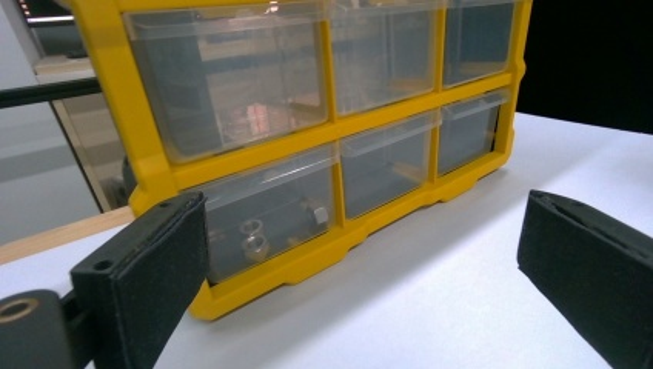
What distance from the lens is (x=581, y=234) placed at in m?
0.074

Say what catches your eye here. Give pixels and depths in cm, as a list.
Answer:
- bottom drawer (265, 220): 24.9 cm

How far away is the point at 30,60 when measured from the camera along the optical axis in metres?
1.069

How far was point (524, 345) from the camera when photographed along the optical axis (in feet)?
0.685

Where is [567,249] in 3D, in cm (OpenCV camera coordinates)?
(5.6, 1.5, 7.8)

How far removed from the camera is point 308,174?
25.4 cm

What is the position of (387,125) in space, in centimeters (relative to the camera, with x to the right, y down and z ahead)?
(5.0, -5.0, 28.0)

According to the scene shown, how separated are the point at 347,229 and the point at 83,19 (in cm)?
22.2

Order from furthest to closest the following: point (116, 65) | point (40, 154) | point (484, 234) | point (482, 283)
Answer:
point (40, 154), point (484, 234), point (482, 283), point (116, 65)

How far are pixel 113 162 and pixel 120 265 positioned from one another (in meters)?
1.394

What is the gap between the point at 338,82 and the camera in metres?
0.247

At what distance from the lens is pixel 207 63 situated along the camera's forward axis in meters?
0.189

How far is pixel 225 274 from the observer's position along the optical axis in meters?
0.244

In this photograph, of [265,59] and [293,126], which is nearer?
[265,59]

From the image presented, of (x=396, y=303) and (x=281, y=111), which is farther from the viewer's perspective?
(x=396, y=303)

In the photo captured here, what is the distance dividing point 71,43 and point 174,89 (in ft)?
5.219

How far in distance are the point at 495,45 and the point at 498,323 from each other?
0.271 metres

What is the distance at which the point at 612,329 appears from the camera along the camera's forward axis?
0.069m
